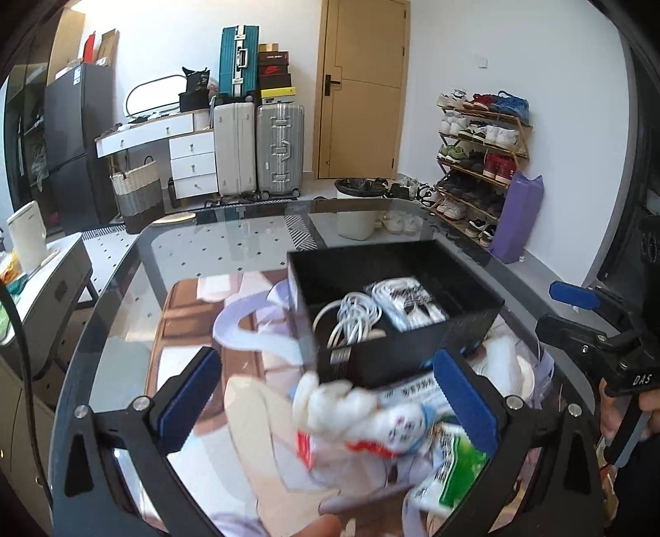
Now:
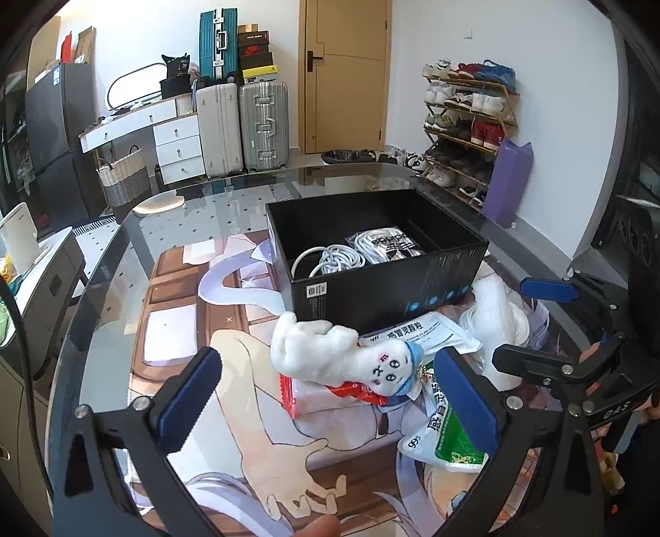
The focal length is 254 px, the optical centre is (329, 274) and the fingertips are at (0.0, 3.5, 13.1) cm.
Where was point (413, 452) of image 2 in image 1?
[419, 502]
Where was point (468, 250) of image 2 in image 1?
[484, 312]
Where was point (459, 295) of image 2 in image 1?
[471, 350]
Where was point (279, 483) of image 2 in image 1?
[292, 525]
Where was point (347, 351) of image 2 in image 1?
[367, 416]
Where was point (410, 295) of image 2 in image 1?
[426, 354]
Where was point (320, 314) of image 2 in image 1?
[341, 373]
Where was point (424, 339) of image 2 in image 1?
[435, 394]
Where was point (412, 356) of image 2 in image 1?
[426, 419]
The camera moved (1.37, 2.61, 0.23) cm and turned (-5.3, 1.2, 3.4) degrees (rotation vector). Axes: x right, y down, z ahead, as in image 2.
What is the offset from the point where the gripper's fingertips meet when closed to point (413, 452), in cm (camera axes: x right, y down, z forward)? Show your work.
Match in image 1: (419, 502)
Lens distortion: too large to triangulate
Depth by eye ≈ 11.4 cm
Right of the camera ≈ 4.9 cm
Down from the camera ≈ 10.2 cm
From the fingertips = (right, down, depth) − fingertips = (4.9, 10.2, 11.4) − (0.0, 3.5, 13.1) = (4.9, 6.7, -1.7) cm
Would closing now pinch that exact spot? no
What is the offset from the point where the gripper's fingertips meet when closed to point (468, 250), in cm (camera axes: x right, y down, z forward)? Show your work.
Match in image 1: (484, 312)
Lens distortion: too large to triangulate
Depth by eye ≈ 18.4 cm
Right of the camera ≈ 11.4 cm
Down from the camera ≈ -2.0 cm
From the fingertips = (right, down, depth) − fingertips = (11.4, -2.0, 18.4) − (0.0, 3.5, 13.1) = (11.4, -5.5, 5.3) cm
Would closing now pinch that exact spot? no
